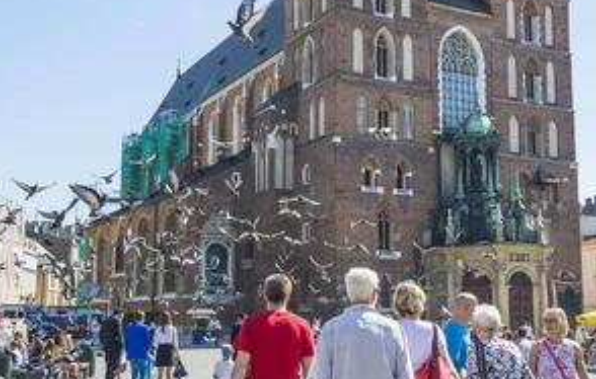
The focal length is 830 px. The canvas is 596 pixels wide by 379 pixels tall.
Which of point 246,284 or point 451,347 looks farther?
point 246,284

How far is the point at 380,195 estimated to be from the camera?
3944cm

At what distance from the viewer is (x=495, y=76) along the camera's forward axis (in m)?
43.7

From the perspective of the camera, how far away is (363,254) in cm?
3849

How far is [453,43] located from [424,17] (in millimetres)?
2616

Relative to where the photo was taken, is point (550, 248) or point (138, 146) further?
point (138, 146)

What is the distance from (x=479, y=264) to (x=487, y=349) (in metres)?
32.9

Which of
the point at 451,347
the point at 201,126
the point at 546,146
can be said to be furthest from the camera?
the point at 201,126

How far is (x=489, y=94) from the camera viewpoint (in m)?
43.4

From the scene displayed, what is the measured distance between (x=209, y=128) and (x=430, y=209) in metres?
22.8

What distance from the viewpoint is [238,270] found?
4467 centimetres

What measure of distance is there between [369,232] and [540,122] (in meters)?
12.4

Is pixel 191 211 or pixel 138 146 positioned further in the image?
pixel 138 146

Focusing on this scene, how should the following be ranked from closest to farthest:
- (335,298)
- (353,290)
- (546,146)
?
(353,290) < (335,298) < (546,146)

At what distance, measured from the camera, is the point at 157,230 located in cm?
5052

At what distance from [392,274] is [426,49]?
454 inches

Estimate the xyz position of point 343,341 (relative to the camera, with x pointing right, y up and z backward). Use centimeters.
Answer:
(27, -91, -493)

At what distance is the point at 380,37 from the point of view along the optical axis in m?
40.9

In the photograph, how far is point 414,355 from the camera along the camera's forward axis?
18.3 ft

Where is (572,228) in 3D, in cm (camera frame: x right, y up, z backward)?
(1433, -201, -4305)

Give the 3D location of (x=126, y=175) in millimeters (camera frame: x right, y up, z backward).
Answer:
(-14665, 1216, -70759)

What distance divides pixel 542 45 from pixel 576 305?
14130 mm

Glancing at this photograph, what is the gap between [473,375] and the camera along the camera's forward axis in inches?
239
